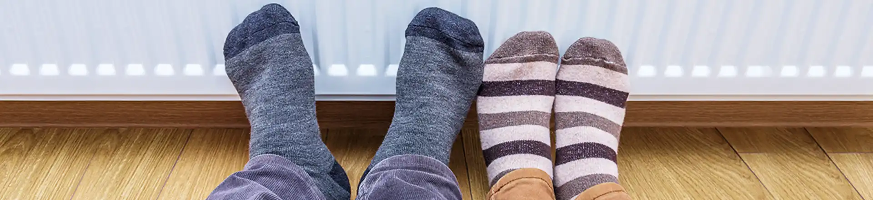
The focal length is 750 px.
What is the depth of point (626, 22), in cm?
91.6
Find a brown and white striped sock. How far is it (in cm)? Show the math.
Location: (518, 105)
Endpoints: (493, 183), (528, 32)
Size in the image = √((528 − 493)² + (183 − 32)²) = 155 px
True size ≈ 20.4 cm
Distance = focal length × true size ÷ size in the image = 750 × 20.4 ÷ 155 = 98.7 cm
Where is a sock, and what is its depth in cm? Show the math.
Location: (433, 85)
Endpoints: (412, 153), (456, 15)
Size in the image = √((456 − 412)² + (153 − 15)²) = 145 px
True size ≈ 18.2 cm
Distance = focal length × true size ÷ size in the image = 750 × 18.2 ÷ 145 = 94.1 cm
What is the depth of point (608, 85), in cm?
98.8
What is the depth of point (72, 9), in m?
0.875
